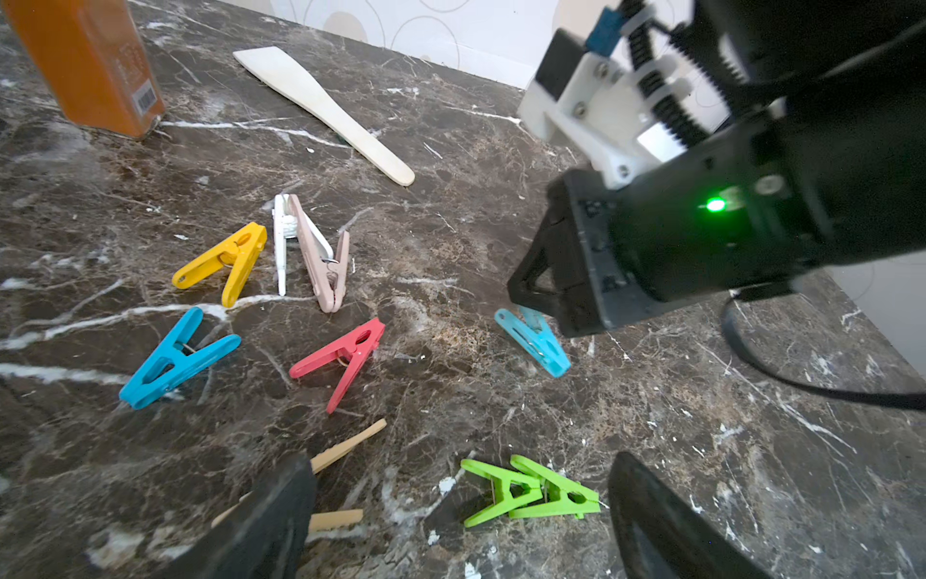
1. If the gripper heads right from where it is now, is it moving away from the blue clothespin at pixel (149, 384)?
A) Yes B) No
A) Yes
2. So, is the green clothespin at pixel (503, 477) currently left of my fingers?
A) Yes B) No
B) No
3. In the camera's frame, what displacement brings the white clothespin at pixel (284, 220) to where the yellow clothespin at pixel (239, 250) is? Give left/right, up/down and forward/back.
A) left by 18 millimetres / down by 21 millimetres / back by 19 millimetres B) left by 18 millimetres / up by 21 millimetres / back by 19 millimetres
A) left by 18 millimetres / down by 21 millimetres / back by 19 millimetres
